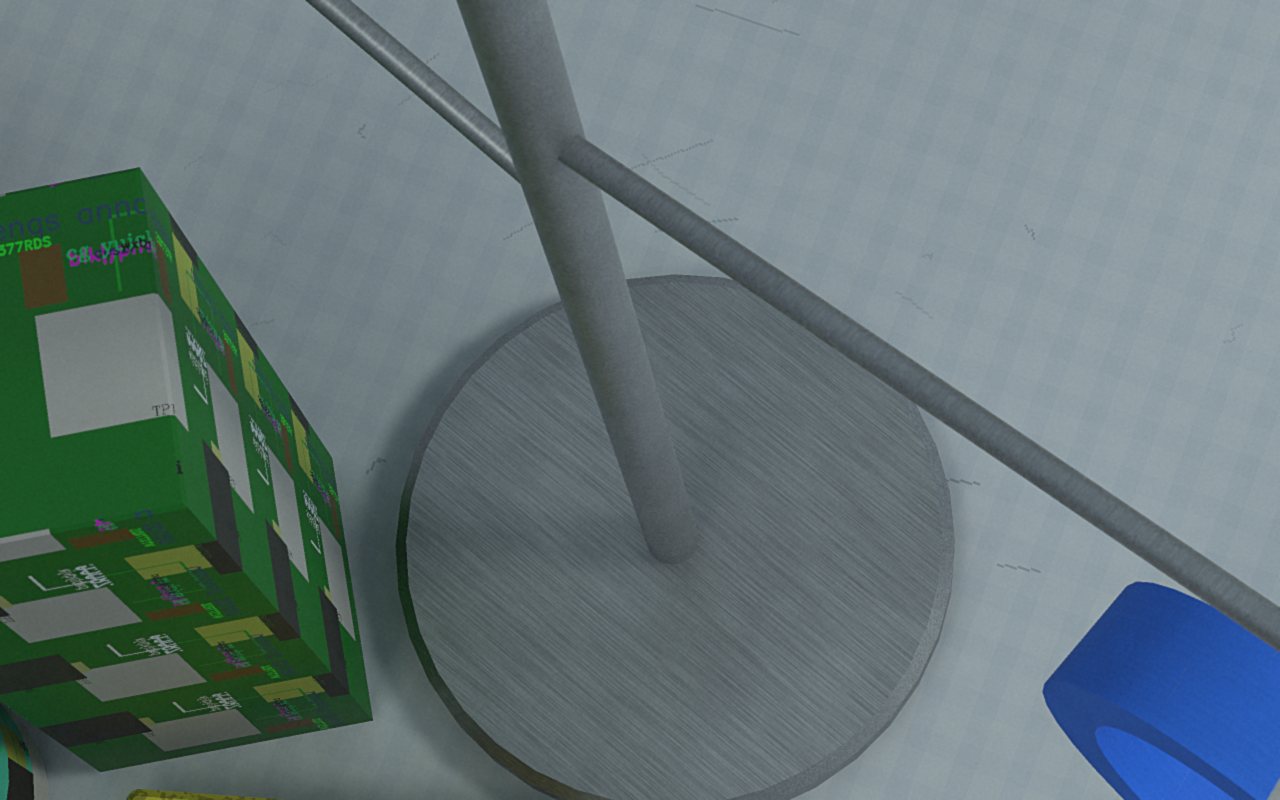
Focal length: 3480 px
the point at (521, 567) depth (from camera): 829 mm
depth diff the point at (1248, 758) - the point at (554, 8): -292 mm
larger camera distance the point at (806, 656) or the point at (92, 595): the point at (806, 656)
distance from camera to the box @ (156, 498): 628 mm
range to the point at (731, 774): 811 mm
